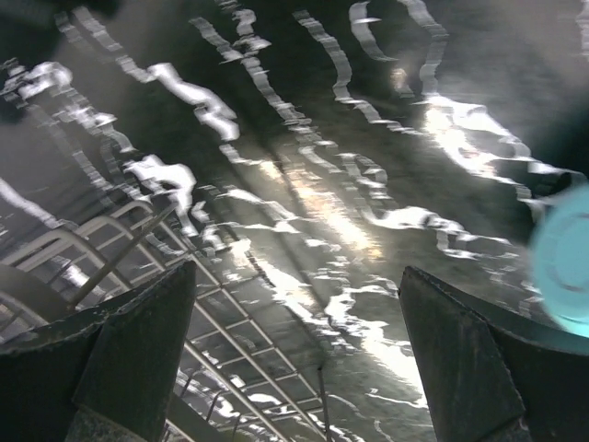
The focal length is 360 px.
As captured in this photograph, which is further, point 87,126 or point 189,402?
point 189,402

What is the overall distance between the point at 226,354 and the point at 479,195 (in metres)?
0.224

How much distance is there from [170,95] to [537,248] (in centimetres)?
20.0

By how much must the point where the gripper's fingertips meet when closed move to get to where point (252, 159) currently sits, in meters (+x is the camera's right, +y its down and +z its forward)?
(-0.023, -0.055, 0.049)

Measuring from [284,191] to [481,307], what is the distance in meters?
0.130

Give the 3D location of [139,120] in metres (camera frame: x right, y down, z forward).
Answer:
(-0.087, -0.057, 0.196)

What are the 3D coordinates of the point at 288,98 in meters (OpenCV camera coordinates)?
(-0.005, -0.062, 0.178)

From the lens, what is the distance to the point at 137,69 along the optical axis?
18.1 centimetres

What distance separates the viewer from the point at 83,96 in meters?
0.193

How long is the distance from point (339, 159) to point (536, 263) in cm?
11.0

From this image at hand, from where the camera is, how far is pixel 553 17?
0.474 ft

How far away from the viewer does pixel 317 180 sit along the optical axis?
0.200m

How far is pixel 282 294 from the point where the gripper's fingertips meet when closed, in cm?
10.6

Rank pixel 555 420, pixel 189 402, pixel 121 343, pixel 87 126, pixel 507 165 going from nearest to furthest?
pixel 555 420 < pixel 121 343 < pixel 507 165 < pixel 87 126 < pixel 189 402

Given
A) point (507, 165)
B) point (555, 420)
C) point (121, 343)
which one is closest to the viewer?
point (555, 420)

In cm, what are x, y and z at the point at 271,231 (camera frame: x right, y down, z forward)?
(-1.6, 0.4, 22.3)

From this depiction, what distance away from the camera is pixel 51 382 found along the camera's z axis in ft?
0.213

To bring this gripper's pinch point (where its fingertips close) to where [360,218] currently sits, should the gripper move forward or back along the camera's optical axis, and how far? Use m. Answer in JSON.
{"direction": "forward", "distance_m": 0.060}

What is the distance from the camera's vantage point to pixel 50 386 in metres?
0.064

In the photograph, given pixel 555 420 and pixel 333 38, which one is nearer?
pixel 555 420

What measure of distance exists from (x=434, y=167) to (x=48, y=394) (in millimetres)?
178

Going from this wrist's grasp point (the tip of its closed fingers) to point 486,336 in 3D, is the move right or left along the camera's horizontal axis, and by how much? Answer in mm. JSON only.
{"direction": "right", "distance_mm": 44}

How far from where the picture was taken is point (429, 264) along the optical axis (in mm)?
219

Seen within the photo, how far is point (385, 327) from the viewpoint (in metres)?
0.253

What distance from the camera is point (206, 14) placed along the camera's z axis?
163mm

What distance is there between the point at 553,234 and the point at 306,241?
0.128 meters

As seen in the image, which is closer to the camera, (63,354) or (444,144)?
(63,354)
